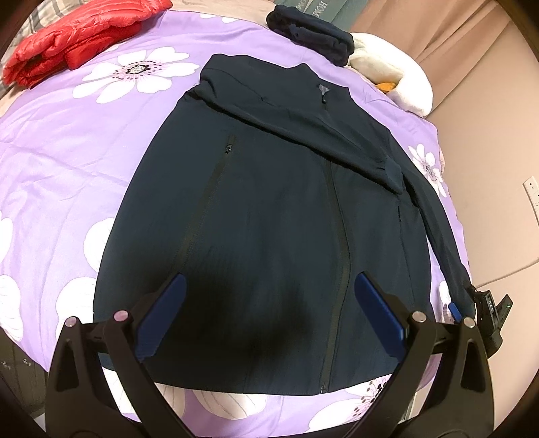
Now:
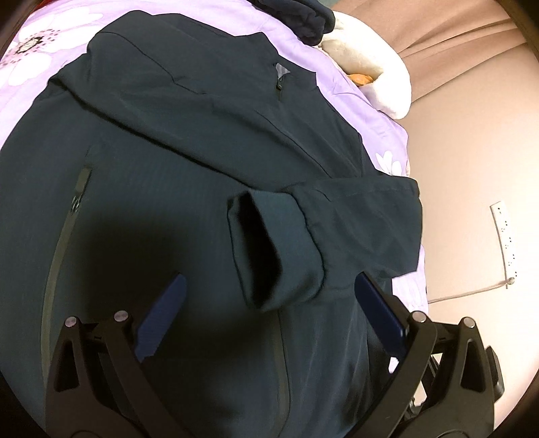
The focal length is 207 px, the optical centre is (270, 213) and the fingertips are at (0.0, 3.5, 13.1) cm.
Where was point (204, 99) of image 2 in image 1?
[283, 109]
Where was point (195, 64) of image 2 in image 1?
[270, 89]
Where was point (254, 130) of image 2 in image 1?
[314, 126]
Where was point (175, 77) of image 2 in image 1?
[262, 97]
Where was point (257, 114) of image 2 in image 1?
[314, 117]
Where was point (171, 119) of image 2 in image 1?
[269, 119]
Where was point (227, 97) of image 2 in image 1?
[295, 108]
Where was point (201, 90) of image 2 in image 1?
[278, 105]
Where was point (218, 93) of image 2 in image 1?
[289, 106]
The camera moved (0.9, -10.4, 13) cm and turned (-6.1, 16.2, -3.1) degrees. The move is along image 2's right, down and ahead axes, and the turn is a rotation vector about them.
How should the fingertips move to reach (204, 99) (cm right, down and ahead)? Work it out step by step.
Same point in image 1: (283, 109)
Lens distortion: too large to triangulate
Depth by eye ≈ 17.9 cm
Right of the camera ≈ -6.6 cm
Down from the camera ≈ -11.5 cm
From the fingertips = (right, down, depth) - fingertips = (-6.6, -11.5, 17.9) - (0.0, 3.5, 13.1) = (-6.6, -15.0, 4.8) cm
Between the fingers? no
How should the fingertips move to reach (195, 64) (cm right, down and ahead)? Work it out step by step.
Same point in image 1: (270, 89)
Lens distortion: too large to triangulate
Depth by eye ≈ 18.4 cm
Right of the camera ≈ -8.8 cm
Down from the camera ≈ -17.5 cm
From the fingertips = (right, down, depth) - fingertips = (-8.8, -17.5, 18.4) - (0.0, 3.5, 13.1) = (-8.8, -21.0, 5.3) cm
Between the fingers? no
